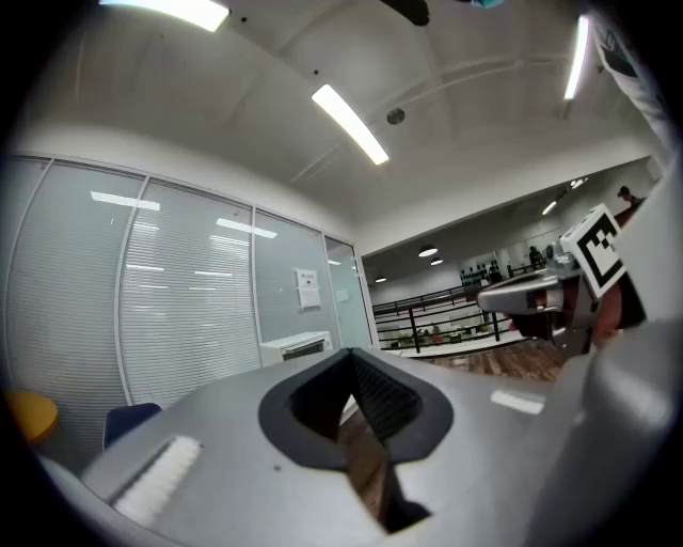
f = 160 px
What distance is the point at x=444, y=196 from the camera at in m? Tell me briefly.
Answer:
Roughly 2.24 m from the viewpoint.
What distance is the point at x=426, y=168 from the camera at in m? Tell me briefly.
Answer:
Roughly 2.44 m from the viewpoint.
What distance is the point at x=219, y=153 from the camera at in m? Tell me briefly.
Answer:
Roughly 1.27 m from the viewpoint.
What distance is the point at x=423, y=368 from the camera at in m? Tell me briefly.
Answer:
Roughly 0.06 m from the viewpoint.
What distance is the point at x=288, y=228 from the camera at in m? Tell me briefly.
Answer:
Roughly 1.91 m from the viewpoint.
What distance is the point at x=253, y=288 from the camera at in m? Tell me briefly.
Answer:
Roughly 1.33 m from the viewpoint.
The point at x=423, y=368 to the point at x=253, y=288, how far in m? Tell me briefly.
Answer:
It's about 1.53 m.
